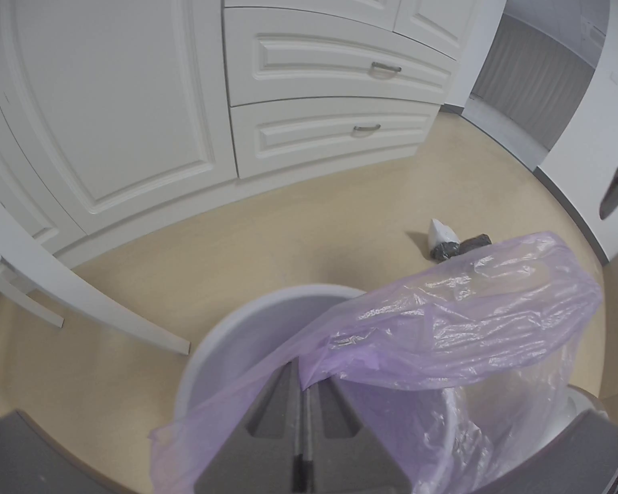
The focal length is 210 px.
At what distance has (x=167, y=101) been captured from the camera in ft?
0.883

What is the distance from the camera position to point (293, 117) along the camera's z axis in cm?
43.5

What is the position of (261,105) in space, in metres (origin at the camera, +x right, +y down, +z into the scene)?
(-0.095, -0.292, 0.372)

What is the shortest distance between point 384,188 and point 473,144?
4.017 ft

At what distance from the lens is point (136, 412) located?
9.42 inches

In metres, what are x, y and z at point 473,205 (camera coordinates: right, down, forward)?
(0.678, -0.173, 0.718)

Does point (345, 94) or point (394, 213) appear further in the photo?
point (394, 213)

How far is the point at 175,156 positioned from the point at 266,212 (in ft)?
0.863

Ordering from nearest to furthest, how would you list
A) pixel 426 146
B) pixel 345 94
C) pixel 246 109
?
1. pixel 246 109
2. pixel 345 94
3. pixel 426 146

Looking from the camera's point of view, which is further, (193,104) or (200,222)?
(200,222)

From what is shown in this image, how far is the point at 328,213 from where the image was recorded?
575 mm

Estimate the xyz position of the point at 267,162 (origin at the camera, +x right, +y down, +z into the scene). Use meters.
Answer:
(-0.104, -0.213, 0.499)

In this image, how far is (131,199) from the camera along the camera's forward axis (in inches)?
14.06

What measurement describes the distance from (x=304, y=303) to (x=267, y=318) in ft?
0.121

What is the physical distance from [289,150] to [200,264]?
35.6cm

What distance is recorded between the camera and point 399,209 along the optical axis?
627 millimetres

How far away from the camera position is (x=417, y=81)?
499mm

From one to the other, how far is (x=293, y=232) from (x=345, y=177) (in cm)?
30.2

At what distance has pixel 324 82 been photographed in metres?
0.393

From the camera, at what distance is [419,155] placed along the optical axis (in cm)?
87.7

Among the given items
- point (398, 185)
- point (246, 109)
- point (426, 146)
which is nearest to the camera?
point (246, 109)

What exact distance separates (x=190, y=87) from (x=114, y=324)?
1.242 ft

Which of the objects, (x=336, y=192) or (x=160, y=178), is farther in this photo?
(x=336, y=192)
